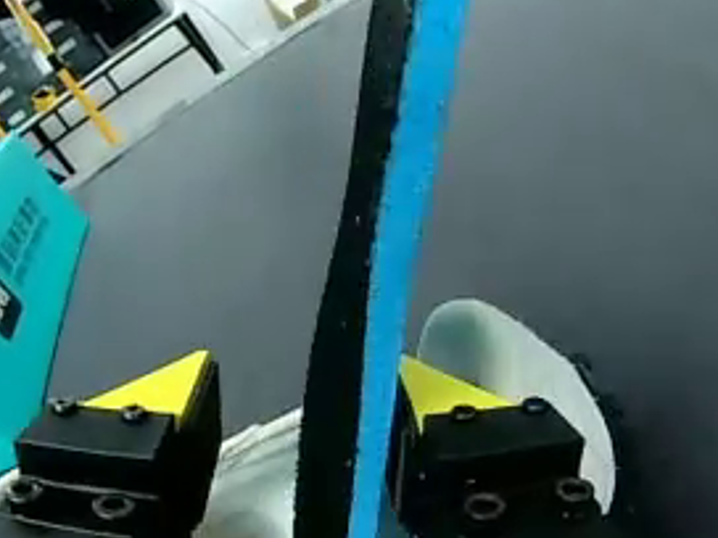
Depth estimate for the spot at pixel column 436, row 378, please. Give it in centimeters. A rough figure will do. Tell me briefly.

In this image, the depth of the spot at pixel column 436, row 378 is roughly 11cm.

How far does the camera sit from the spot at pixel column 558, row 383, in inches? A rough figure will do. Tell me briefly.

The spot at pixel column 558, row 383 sits 5in from the camera.

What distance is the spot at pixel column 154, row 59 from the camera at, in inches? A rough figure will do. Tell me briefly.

The spot at pixel column 154, row 59 is at a depth of 112in.

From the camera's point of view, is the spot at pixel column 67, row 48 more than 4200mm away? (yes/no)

No.

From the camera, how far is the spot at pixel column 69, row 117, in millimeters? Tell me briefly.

The spot at pixel column 69, row 117 is at a depth of 2866mm.

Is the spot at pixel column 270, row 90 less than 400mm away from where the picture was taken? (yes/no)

No.

